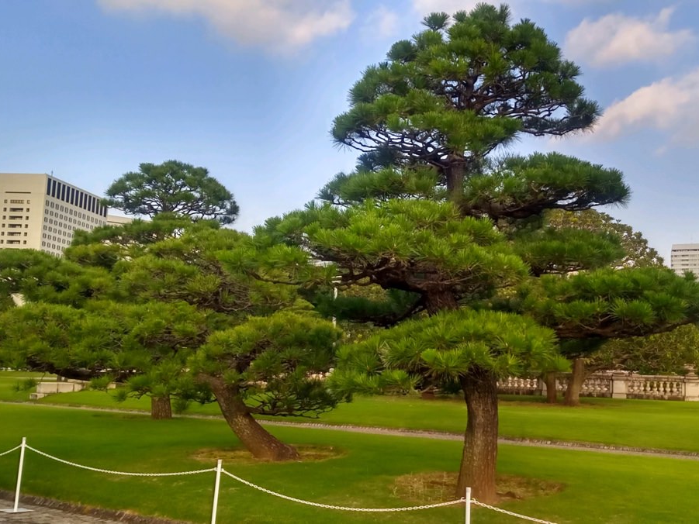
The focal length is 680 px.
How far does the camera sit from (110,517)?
8.58 metres

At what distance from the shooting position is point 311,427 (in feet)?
60.2

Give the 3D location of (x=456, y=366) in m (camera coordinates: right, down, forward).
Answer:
(0.98, 0.96, 6.20)

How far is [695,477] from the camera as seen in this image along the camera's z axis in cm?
1066

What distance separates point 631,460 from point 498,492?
475 cm

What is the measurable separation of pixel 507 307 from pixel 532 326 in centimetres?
222

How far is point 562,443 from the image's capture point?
15.6 metres

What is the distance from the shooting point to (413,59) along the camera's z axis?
31.6ft

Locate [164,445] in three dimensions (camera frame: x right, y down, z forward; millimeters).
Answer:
(-3667, 3630, 13419)

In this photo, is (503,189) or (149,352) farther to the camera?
(149,352)

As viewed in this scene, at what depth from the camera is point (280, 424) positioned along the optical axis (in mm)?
19046

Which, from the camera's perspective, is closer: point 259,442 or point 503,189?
point 503,189

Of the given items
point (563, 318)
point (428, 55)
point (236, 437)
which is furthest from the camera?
point (236, 437)

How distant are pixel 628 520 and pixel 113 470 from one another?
7.69 metres

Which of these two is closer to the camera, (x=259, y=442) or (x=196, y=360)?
(x=196, y=360)

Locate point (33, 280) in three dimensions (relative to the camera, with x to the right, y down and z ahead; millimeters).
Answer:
(-6297, 363, 13548)

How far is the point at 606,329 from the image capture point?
7.95 meters

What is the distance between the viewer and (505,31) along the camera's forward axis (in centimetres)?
920

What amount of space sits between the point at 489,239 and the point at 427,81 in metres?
3.08

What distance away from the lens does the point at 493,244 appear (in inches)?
285

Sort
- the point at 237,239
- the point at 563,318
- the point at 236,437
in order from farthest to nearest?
the point at 236,437, the point at 237,239, the point at 563,318

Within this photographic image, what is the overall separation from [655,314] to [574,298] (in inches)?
33.6

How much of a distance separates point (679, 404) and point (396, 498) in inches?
853
